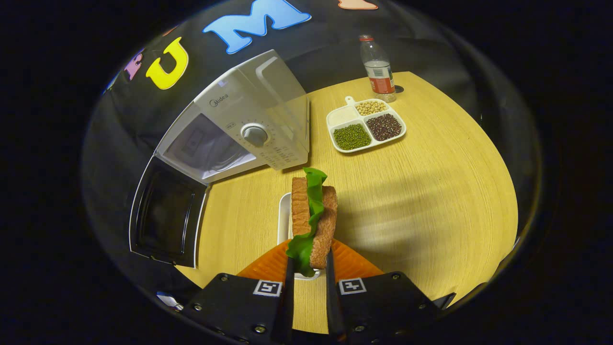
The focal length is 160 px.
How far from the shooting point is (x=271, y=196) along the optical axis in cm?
32.3

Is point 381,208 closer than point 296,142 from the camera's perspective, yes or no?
Yes

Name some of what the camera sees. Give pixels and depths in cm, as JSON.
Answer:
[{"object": "wooden table", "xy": [430, 192], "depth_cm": 18.4}, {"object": "plastic bottle", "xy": [378, 70], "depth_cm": 22.0}, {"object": "white divided dish", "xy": [366, 126], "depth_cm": 28.2}, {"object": "microwave", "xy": [249, 129], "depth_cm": 21.0}, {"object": "small white tray", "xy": [285, 215], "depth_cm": 24.3}, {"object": "sandwich", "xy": [312, 215], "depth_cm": 11.6}]

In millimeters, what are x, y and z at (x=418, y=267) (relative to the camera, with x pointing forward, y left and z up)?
(137, -162, -151)

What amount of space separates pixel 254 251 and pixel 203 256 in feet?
0.849

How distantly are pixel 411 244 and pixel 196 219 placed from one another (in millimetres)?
586

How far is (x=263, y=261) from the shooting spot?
0.306 ft

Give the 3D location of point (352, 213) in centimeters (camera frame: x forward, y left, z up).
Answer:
(23.2, -7.1, -6.8)

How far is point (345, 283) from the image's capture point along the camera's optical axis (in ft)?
0.204

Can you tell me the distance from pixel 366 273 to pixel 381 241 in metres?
0.138

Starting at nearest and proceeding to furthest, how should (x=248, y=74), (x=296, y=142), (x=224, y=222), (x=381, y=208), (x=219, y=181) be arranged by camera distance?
1. (x=248, y=74)
2. (x=381, y=208)
3. (x=296, y=142)
4. (x=224, y=222)
5. (x=219, y=181)

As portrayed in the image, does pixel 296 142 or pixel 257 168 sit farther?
pixel 257 168

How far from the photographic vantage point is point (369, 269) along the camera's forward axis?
8.0 cm

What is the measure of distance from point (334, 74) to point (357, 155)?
391mm

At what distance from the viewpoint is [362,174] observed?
0.257 m

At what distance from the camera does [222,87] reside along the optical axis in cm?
14.2

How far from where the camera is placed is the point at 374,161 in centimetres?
25.7

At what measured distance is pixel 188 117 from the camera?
0.653 ft
